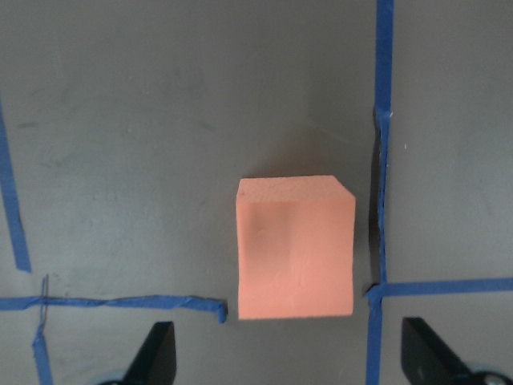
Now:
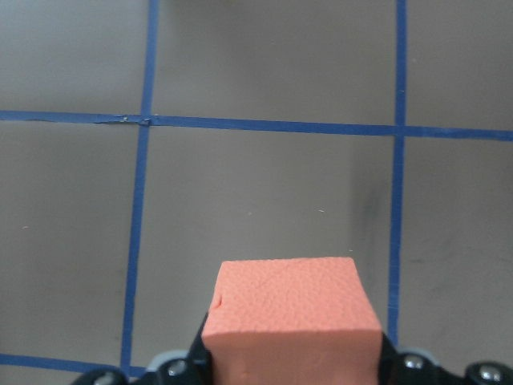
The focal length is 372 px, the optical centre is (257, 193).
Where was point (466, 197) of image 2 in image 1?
[84, 16]
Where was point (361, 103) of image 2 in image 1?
out of view
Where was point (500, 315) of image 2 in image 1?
[158, 189]
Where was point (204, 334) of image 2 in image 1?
moved
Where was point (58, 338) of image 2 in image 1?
out of view
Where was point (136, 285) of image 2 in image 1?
out of view
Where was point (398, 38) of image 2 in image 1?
out of view
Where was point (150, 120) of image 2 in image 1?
out of view
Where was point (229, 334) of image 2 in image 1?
moved
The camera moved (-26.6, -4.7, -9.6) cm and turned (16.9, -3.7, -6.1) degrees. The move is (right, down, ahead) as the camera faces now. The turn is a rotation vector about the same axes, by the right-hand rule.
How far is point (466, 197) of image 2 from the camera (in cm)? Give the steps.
Same point in image 1: (84, 16)
Lens distortion: small
Corrected for the turn = (84, 16) rotated by (-16.9, 3.7, 6.1) degrees = (139, 126)
Shift in x = 139 − 466 = -327 px
Pixels from centre = 139 − 257 = -118 px
Depth = (focal length × move right − pixels from centre × move ahead) ÷ shift = (372 × (-26.6) − (-118) × (-9.6)) ÷ (-327) = (-9895.2 − 1132.8) ÷ (-327) = -11028 ÷ (-327) = 33.7 cm
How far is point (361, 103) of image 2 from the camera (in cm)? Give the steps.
Same point in image 1: out of view, so can't triangulate
Estimated depth ≈ 34.7 cm
